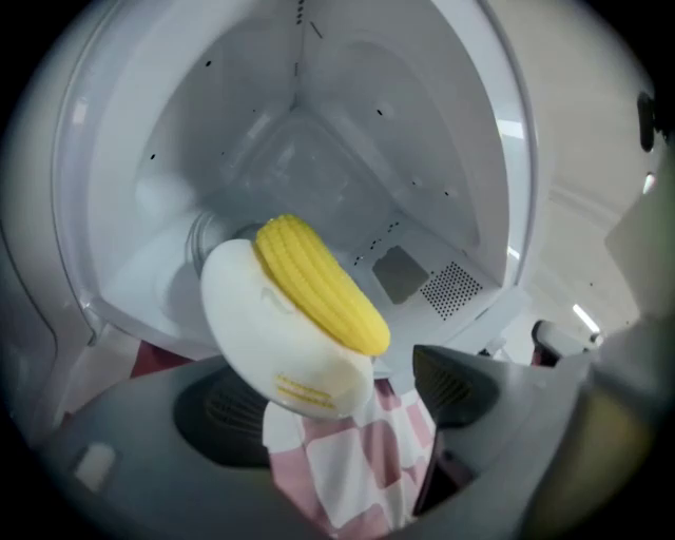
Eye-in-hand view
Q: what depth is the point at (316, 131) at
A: 21.8 centimeters
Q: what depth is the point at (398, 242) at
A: 29.5 centimeters
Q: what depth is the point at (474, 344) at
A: 16.8 centimeters
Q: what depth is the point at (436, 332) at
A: 17.5 centimeters
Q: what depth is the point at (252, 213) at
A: 21.5 centimeters
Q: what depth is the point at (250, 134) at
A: 16.2 centimeters
